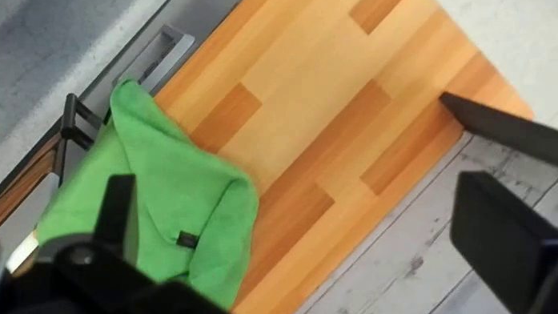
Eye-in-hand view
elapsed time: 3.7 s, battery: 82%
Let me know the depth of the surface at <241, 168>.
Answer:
Roughly 52.9 cm.
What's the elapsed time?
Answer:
The elapsed time is 3.7 s.
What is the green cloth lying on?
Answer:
The green cloth is lying partly on a wooden surface.
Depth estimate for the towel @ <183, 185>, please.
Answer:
Roughly 50.9 cm.
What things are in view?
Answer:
A green cloth, a wood-patterned surface, pale floor planks, a gray metallic edge and dark gripper parts are in view.
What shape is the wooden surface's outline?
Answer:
It looks rectangular, with straight edges.
